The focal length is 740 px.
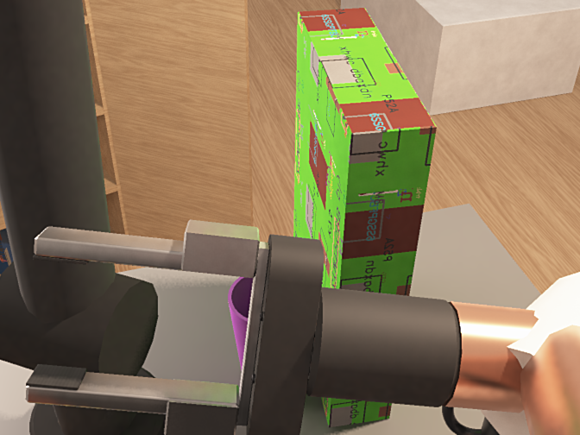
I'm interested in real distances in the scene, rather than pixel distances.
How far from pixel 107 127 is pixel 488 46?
1.352m

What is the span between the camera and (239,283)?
65.3cm

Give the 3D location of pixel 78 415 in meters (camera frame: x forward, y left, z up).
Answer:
(0.592, 0.168, -0.157)

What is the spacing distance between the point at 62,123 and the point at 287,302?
18.4 cm

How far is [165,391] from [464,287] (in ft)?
1.611

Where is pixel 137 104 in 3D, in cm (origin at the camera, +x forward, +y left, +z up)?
(168.1, 34.4, 25.4)

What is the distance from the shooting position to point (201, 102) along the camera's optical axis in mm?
1613

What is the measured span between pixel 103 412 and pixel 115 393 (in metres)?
0.230

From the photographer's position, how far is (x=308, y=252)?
0.369m

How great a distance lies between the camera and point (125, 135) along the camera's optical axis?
1753 mm

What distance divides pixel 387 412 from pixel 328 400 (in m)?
0.058

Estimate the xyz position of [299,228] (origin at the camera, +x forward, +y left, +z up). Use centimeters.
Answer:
(72.1, -0.9, -1.0)

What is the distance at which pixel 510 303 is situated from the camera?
2.598ft

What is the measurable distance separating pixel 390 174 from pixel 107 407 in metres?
0.233

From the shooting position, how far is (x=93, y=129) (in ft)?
1.541

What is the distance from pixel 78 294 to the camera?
51.5 cm

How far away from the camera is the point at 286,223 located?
212.6 centimetres

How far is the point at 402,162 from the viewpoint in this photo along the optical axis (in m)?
0.490
